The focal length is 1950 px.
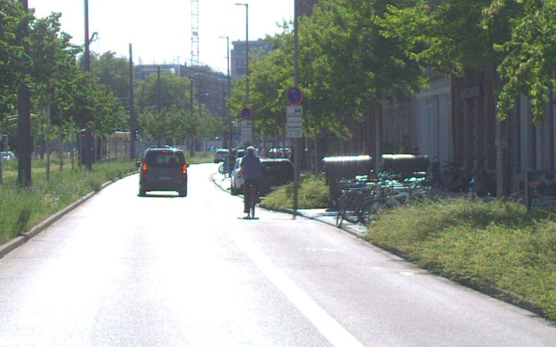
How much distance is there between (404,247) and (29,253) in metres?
7.47

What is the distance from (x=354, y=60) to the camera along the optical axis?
57.0m

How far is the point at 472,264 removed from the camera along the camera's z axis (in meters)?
25.7

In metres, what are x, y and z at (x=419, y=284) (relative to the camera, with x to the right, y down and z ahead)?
(1.81, 1.40, 25.06)

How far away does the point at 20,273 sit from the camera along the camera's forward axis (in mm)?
24939

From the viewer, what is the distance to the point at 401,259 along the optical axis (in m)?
30.5

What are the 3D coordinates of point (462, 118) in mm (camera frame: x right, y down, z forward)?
(7051, -2123, 75300)

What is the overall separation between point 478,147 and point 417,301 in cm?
4928

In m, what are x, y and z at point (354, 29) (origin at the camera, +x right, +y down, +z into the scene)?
(2.14, -4.03, 55.38)

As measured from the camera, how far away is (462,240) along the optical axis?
2822 centimetres

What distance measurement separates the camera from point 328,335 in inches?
681

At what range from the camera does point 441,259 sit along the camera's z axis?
28.4m

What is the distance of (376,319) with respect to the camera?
19278 mm

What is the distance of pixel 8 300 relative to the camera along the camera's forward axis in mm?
20235

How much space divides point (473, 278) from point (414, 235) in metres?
7.47
